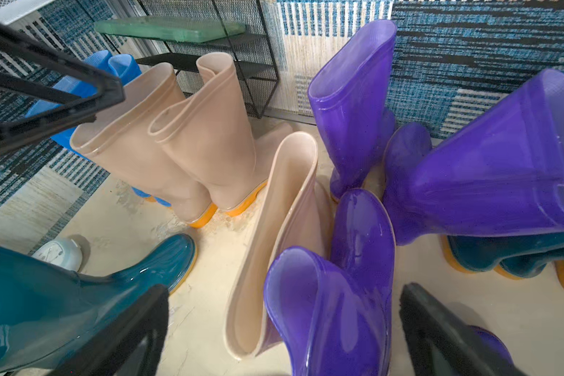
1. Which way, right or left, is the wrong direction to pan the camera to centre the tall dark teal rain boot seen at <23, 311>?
Right
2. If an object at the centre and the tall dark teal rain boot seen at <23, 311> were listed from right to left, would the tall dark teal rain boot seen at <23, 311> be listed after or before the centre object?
After
